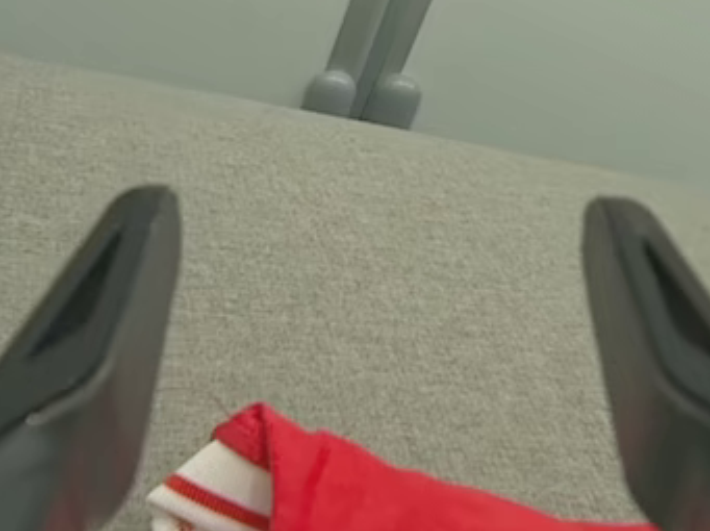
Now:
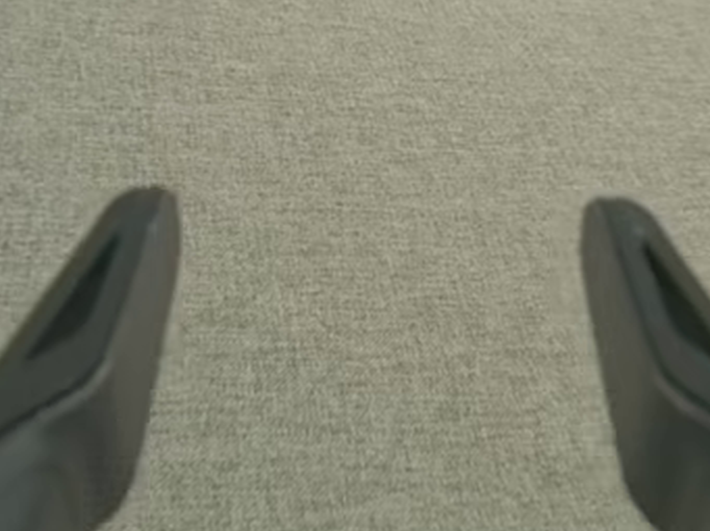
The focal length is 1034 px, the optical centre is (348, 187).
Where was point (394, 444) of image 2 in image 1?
out of view
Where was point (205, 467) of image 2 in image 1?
out of view
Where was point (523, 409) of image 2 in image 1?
out of view
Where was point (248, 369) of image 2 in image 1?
out of view
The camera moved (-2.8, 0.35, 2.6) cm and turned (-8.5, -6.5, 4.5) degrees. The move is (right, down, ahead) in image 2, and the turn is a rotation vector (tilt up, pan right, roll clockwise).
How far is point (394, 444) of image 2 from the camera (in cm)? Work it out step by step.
In image 1: out of view, so can't triangulate
Depth by eye ≈ 19.8 cm
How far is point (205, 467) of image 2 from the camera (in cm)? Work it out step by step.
In image 1: out of view, so can't triangulate
Depth by eye ≈ 18.6 cm
